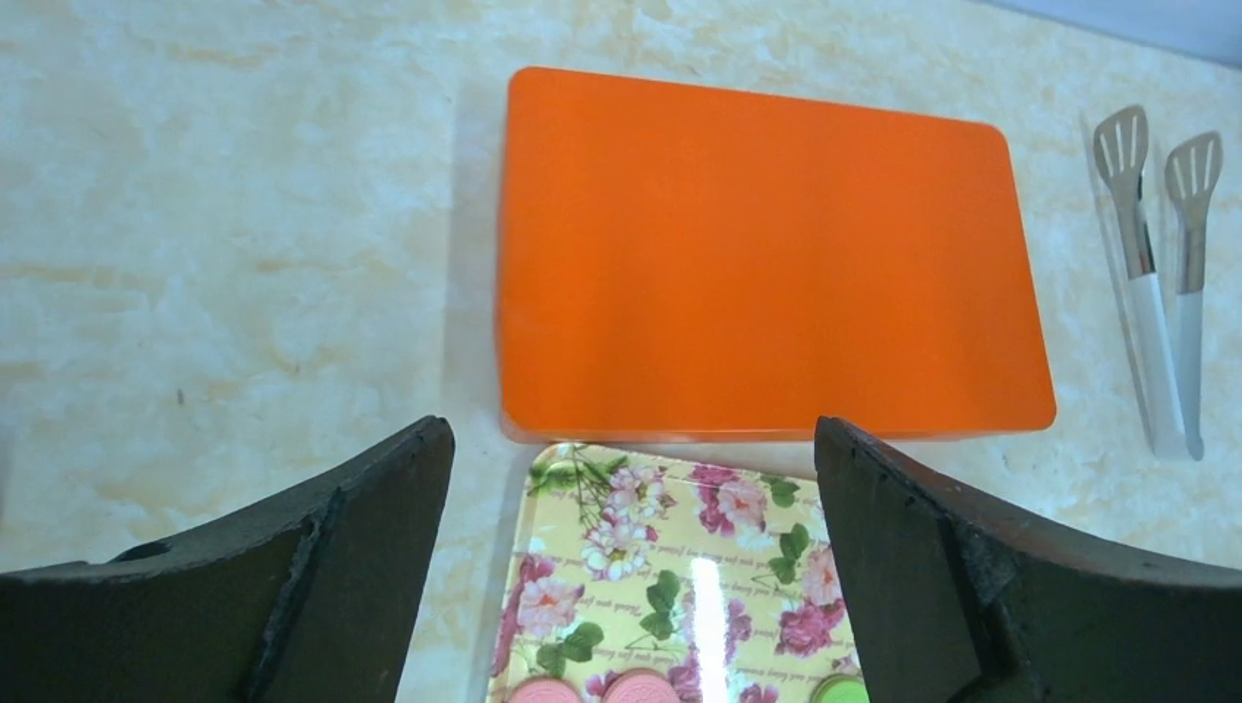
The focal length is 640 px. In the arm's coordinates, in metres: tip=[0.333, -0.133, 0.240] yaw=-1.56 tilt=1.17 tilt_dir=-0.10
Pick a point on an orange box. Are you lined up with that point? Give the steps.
Orange box: pixel (765, 267)
Where the gripper would land, going straight down: (525, 494)
Gap right in the picture ≈ 0.116 m
Gap up in the picture ≈ 0.121 m
Picture right, in the arm's axes = (cos(yaw), sin(yaw)) = (cos(-1.56), sin(-1.56)) = (0.011, -1.000)
Picture up, in the arm's axes = (-sin(yaw), cos(yaw)) = (1.000, 0.011)
Move = gap right × picture right + gap up × picture up = 0.116 × (0.011, -1.000) + 0.121 × (1.000, 0.011) = (0.122, -0.115) m
Target = tip + move = (0.333, -0.133) + (0.122, -0.115) = (0.455, -0.248) m
Distance to move = √(0.122² + (-0.115)²) = 0.168 m
Lined up (within 0.02 m)? 0.168 ≥ 0.02, so no
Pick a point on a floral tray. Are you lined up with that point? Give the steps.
Floral tray: pixel (674, 570)
Where the gripper would land, going straight down: (525, 494)
Gap right in the picture ≈ 0.088 m
Gap up in the picture ≈ -0.040 m
Picture right, in the arm's axes = (cos(yaw), sin(yaw)) = (cos(-1.56), sin(-1.56)) = (0.011, -1.000)
Picture up, in the arm's axes = (-sin(yaw), cos(yaw)) = (1.000, 0.011)
Move = gap right × picture right + gap up × picture up = 0.088 × (0.011, -1.000) + (-0.040) × (1.000, 0.011) = (-0.039, -0.088) m
Target = tip + move = (0.333, -0.133) + (-0.039, -0.088) = (0.294, -0.221) m
Distance to move = √((-0.039)² + (-0.088)²) = 0.096 m
Lined up (within 0.02 m)? 0.096 ≥ 0.02, so no
